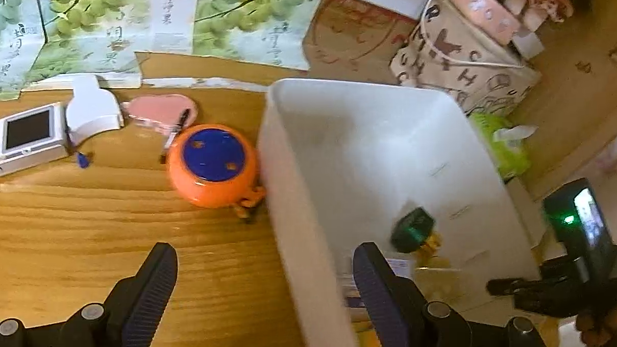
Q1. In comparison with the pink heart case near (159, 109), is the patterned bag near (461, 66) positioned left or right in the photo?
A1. Right.

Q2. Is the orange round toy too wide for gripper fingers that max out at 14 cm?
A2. No.

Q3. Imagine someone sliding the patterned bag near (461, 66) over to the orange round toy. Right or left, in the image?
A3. Left.

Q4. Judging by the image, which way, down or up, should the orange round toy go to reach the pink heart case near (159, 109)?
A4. Up.

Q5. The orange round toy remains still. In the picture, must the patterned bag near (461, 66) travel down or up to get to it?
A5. Down.

